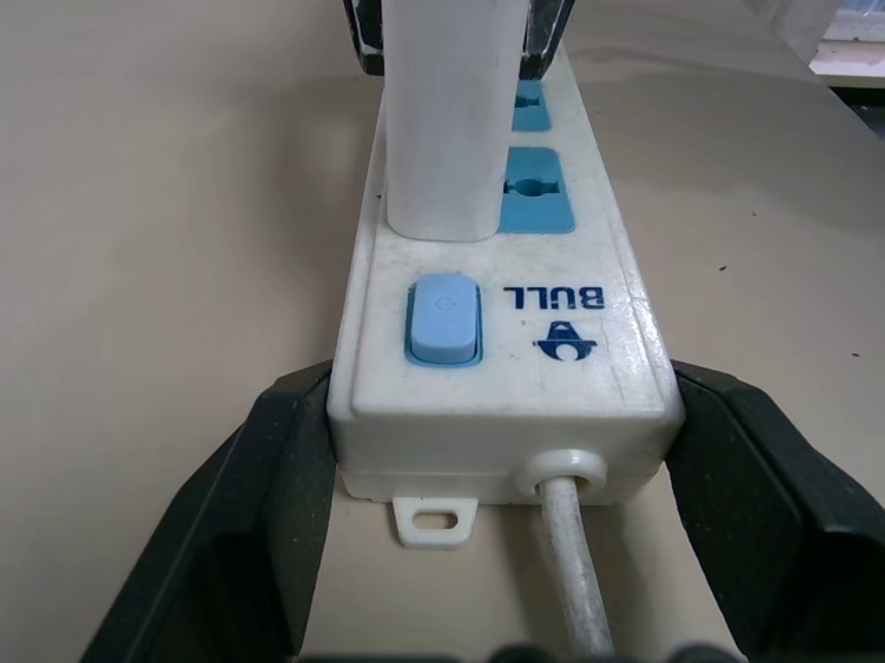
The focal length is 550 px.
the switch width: 12 millimeters
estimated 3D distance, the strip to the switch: 10 millimeters
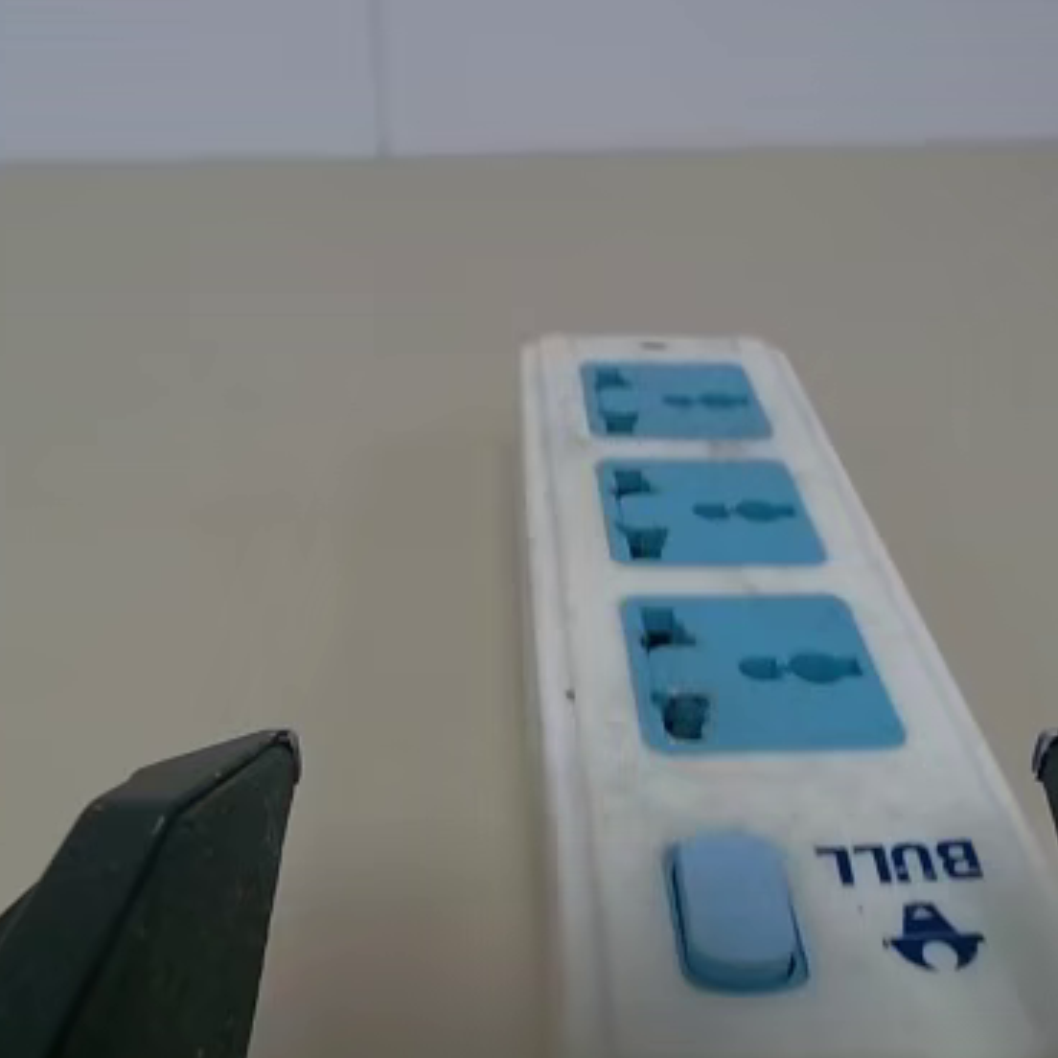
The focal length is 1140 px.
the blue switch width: 12 millimeters
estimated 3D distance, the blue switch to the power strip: 20 millimeters
